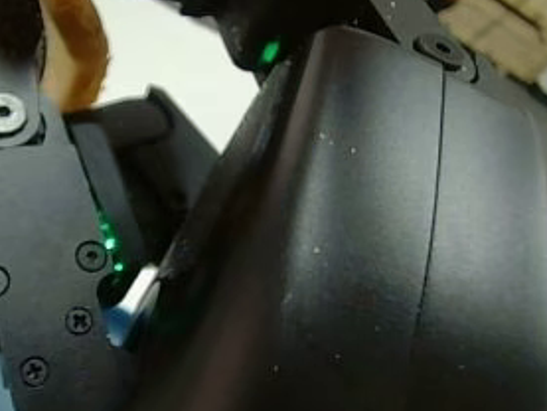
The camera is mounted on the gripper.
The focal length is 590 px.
Q: dist the point at x=42, y=293 to the point at x=26, y=224?
A. 0.009 metres
B. 0.019 metres
A: A
Q: dist the point at x=18, y=265 to the point at x=498, y=166?
A. 0.058 metres
B. 0.028 metres
A: A
Q: dist the point at x=508, y=135 to the point at x=409, y=188?
A. 0.002 metres
B. 0.009 metres
C. 0.004 metres
D. 0.020 metres
A: D
Q: depth of the point at x=409, y=188
A. 0.070 metres
B. 0.129 metres
C. 0.037 metres
A: A
Q: Estimate the distance between the camera and the point at x=42, y=293.
A. 0.098 metres
B. 0.065 metres
C. 0.043 metres
A: B
Q: Range to the point at x=38, y=212?
A. 0.068 metres
B. 0.109 metres
A: A
Q: How far does the camera sit from the point at x=508, y=135?
A. 0.082 metres
B. 0.172 metres
A: A
